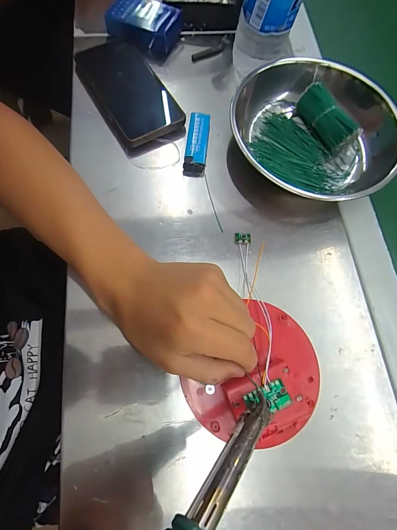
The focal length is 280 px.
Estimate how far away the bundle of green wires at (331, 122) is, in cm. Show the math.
Endpoints: (307, 88), (353, 141)
Real size: about 8.1 cm
Size in the image = sqrt((353 - 307)^2 + (141 - 88)^2) = 70 px
Depth = focal length * real size / size in the image = 280 * 8.1 / 70 = 32.4 cm
